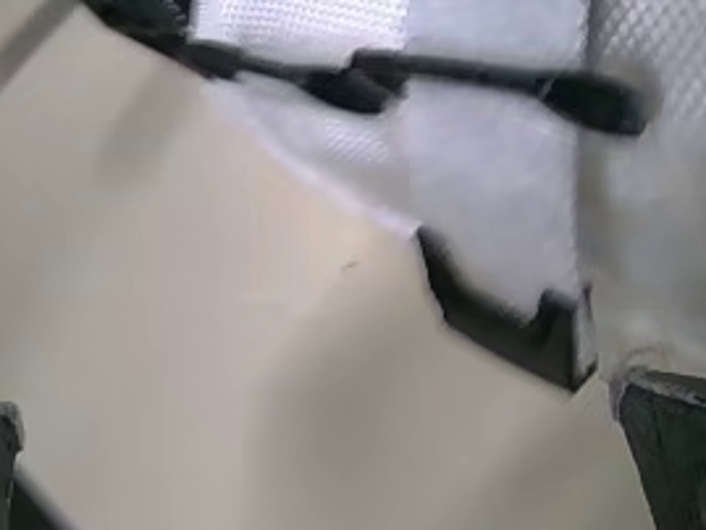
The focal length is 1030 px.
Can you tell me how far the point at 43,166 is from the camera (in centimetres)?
23.4

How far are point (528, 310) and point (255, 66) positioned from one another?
0.170 ft

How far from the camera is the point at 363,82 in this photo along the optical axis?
12.4 cm

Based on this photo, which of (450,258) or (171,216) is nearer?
(450,258)

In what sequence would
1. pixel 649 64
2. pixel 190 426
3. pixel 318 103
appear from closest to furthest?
pixel 649 64
pixel 318 103
pixel 190 426

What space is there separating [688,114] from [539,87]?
1.4 centimetres

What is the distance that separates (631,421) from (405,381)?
0.216 ft

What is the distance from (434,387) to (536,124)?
0.075 m

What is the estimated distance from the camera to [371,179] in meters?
0.137

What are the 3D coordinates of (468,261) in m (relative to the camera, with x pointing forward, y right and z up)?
(0.122, 0.013, 0.000)

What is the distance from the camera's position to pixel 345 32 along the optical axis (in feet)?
0.417

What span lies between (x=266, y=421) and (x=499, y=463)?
1.73 inches

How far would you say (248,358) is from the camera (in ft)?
0.619

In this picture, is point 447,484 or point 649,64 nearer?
point 649,64

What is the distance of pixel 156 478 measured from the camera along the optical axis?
18.8 centimetres

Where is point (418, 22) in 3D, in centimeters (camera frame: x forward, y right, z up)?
(10.8, 0.6, 2.5)

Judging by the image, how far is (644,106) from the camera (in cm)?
9.9

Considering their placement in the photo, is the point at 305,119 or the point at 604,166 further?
the point at 305,119

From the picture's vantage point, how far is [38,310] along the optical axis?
217 millimetres

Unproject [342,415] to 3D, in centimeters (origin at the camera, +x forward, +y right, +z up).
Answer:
(17.6, -0.2, -2.6)

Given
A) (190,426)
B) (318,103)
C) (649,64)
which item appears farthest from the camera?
(190,426)

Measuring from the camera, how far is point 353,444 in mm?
173
